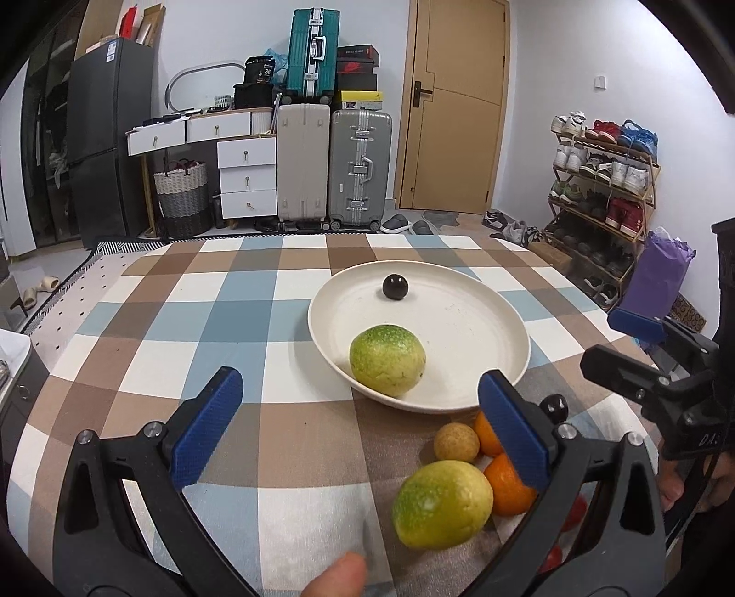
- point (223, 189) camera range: 65 inches
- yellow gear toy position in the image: yellow gear toy not visible
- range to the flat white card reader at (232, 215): not in the image
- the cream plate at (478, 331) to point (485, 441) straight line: 6 inches
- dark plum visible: yes
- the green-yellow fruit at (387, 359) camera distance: 8 inches
